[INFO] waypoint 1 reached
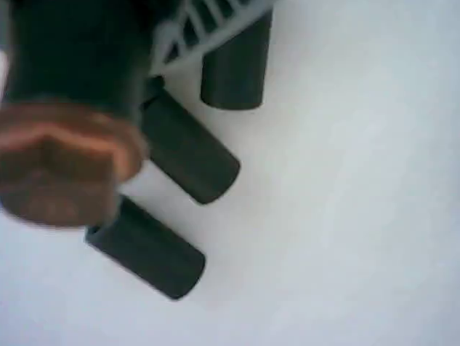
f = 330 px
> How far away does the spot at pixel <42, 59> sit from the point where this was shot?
5.0 cm
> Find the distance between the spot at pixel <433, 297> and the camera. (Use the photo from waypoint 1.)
19.7 cm
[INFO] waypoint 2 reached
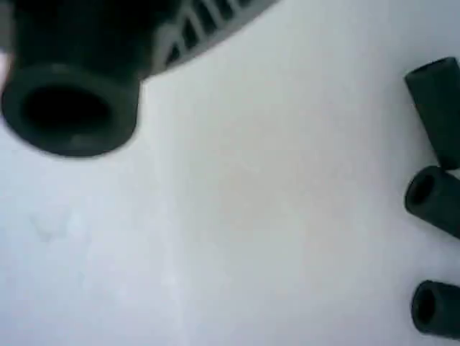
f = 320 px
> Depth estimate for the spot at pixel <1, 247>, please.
24.1 cm
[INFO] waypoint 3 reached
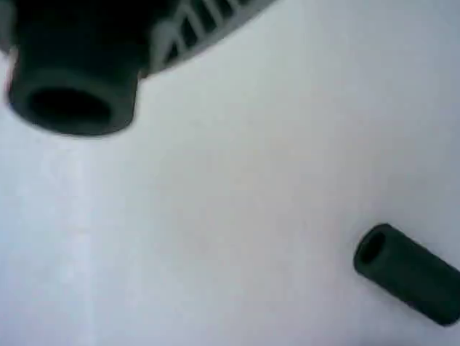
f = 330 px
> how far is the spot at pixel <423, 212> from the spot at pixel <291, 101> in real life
11.5 cm
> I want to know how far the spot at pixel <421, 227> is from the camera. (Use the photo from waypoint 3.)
21.4 cm
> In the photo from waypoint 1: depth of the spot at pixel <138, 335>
19.7 cm
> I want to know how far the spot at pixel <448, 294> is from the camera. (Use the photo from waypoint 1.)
19.7 cm
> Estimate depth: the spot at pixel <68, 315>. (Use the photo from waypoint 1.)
20.4 cm
